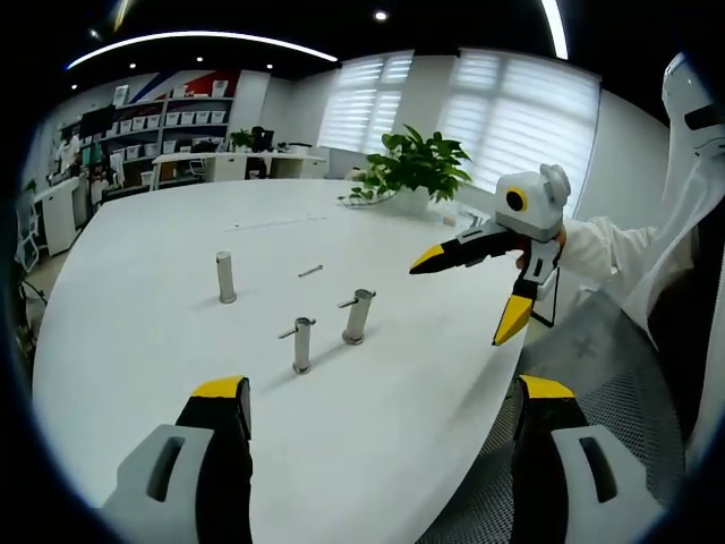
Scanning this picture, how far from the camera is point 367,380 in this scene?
22.9 centimetres

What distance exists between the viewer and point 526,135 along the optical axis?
1.744 metres

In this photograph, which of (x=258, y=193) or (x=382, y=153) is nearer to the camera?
(x=258, y=193)

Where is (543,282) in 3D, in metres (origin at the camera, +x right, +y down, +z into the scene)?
(0.150, 0.006, 0.179)

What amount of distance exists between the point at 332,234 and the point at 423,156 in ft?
1.538

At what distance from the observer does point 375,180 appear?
0.844 meters

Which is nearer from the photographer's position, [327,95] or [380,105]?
[380,105]

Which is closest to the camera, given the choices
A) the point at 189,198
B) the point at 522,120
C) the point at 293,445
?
the point at 293,445

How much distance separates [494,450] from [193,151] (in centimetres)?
401.3

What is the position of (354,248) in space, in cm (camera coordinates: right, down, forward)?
(-5.0, -5.9, 50.8)

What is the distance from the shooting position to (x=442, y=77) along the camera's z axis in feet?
6.865

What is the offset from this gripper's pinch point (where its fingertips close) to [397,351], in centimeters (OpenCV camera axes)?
(2.0, 3.2, 16.1)

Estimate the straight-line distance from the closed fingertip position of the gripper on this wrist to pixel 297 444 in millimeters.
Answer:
109

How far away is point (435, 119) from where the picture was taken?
2332 mm

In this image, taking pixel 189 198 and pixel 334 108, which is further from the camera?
pixel 334 108

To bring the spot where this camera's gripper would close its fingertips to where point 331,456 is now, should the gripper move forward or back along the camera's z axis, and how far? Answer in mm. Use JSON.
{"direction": "forward", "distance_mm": 34}

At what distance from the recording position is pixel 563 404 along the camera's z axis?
66mm

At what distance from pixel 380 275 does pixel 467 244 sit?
7.70 inches

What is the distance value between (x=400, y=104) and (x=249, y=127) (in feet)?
11.179

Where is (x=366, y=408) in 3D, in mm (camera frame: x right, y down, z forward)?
(-10, 124, 199)

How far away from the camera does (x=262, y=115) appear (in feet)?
12.845

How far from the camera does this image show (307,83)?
3761 mm

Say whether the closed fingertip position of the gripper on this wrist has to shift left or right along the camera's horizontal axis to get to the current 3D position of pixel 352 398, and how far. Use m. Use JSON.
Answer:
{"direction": "left", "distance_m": 0.027}

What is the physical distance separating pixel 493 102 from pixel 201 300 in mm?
2875

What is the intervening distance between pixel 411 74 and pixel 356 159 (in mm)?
1975

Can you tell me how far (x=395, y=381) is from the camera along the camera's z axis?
0.776 ft

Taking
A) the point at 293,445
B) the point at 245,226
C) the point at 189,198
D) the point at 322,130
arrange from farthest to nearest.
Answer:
the point at 322,130
the point at 189,198
the point at 245,226
the point at 293,445
